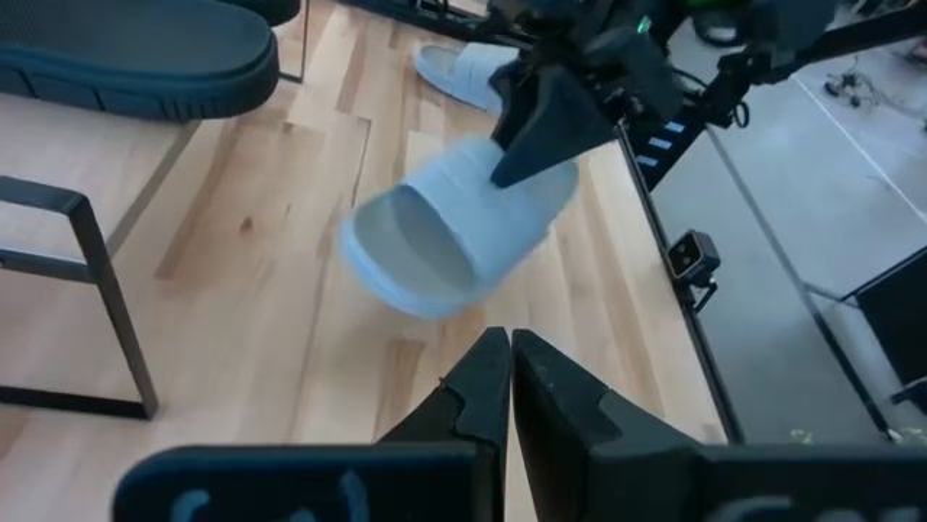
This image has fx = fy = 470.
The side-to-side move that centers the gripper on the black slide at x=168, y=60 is 0.159m left.
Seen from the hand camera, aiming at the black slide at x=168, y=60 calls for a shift up.
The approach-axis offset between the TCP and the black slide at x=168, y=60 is 0.154m.
